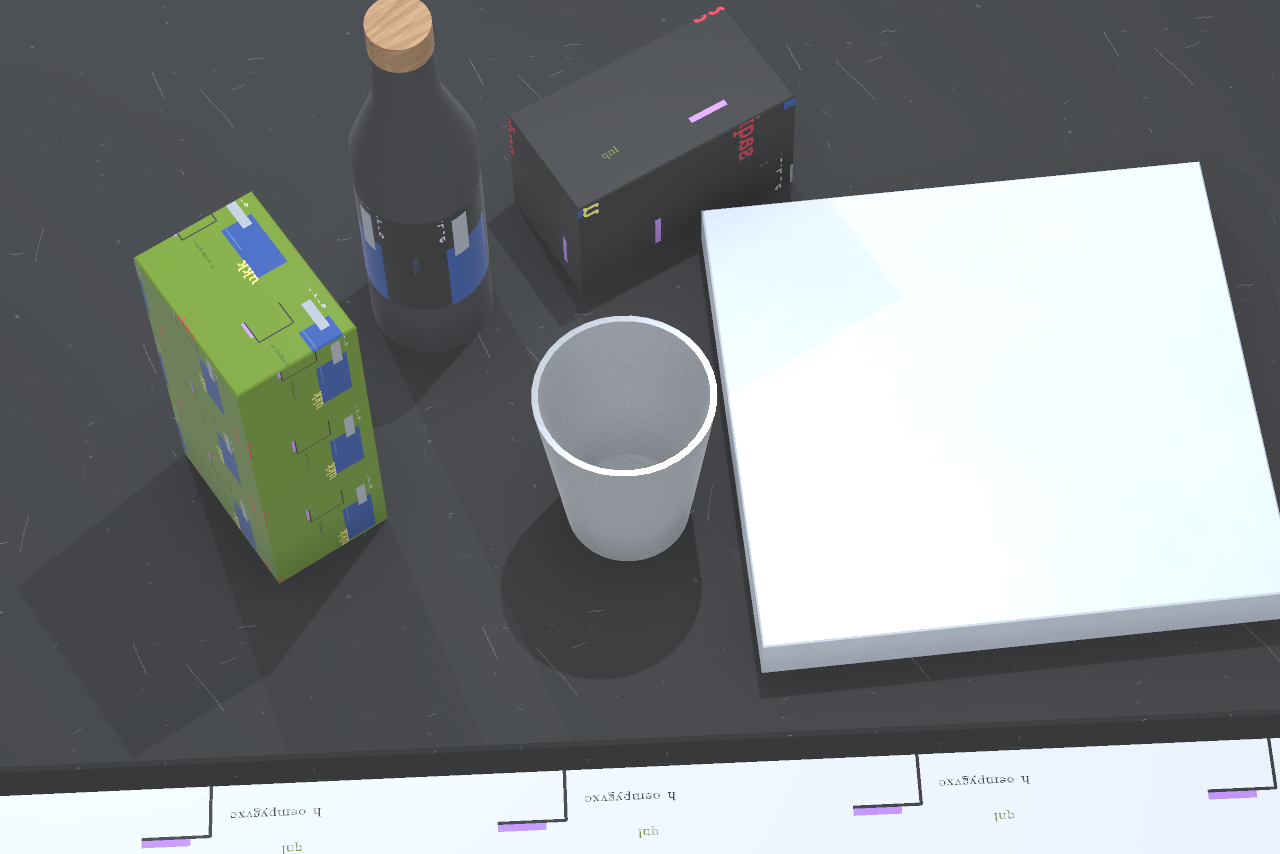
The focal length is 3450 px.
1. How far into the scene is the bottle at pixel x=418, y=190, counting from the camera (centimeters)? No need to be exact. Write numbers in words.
one hundred fifty-eight centimetres
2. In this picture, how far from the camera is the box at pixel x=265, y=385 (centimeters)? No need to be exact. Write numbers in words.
one hundred forty-nine centimetres
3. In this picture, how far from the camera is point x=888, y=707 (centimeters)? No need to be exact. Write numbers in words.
one hundred sixty centimetres
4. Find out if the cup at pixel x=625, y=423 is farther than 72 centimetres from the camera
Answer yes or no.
yes
